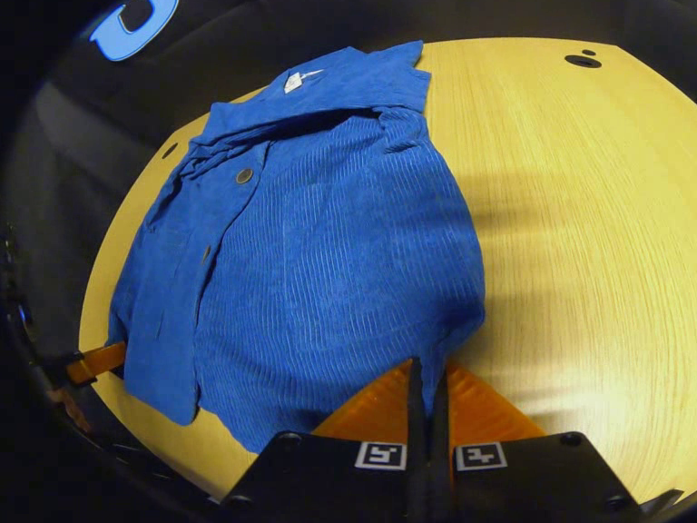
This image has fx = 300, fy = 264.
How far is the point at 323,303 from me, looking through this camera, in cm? approx. 17.1 centimeters
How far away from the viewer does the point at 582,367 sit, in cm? approx. 11.1 centimeters
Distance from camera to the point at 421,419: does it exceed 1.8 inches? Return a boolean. true
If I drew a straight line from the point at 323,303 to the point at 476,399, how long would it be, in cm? approx. 10.4 centimeters
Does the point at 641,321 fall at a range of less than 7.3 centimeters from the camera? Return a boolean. false
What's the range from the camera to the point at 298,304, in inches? approx. 7.0 inches
